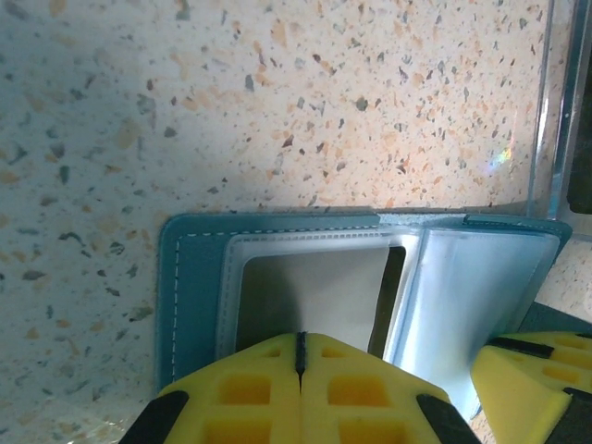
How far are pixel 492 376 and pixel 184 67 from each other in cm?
14.5

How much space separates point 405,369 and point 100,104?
0.398 ft

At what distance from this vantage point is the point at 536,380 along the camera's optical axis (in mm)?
115

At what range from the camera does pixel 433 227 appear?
11.4 centimetres

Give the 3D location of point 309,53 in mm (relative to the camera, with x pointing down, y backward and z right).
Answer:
(-37, -78, 3)

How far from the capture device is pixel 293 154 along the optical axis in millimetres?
83

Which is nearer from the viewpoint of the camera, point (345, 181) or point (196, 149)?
point (196, 149)

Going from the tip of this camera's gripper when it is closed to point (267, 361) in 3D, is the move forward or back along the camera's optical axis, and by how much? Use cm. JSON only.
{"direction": "back", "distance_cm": 1.9}

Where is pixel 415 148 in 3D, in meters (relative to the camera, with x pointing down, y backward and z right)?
(-0.021, -0.105, 0.035)

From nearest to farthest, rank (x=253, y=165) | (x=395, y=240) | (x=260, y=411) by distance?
(x=260, y=411), (x=253, y=165), (x=395, y=240)

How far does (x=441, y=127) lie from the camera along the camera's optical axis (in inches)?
4.27

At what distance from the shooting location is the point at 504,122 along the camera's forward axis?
12.6 centimetres

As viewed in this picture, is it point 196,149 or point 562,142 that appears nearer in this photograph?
point 196,149

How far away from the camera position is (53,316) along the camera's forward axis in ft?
0.22

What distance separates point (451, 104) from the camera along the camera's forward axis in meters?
0.11

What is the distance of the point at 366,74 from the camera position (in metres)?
0.09

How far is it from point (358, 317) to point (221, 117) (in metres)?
0.07

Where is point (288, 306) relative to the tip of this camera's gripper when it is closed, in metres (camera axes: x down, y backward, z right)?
(-0.012, 0.000, -0.003)

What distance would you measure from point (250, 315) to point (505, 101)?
0.11m

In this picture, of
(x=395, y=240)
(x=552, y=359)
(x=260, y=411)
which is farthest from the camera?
(x=552, y=359)

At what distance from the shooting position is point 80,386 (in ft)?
0.24

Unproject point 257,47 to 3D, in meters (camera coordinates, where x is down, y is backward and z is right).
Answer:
(-0.035, -0.072, -0.008)

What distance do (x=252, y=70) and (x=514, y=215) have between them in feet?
0.42

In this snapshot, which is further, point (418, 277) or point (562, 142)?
point (562, 142)

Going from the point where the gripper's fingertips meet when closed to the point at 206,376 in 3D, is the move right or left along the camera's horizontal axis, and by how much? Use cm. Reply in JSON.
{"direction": "left", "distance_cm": 1.8}

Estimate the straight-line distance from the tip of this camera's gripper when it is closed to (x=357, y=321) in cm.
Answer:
2.4
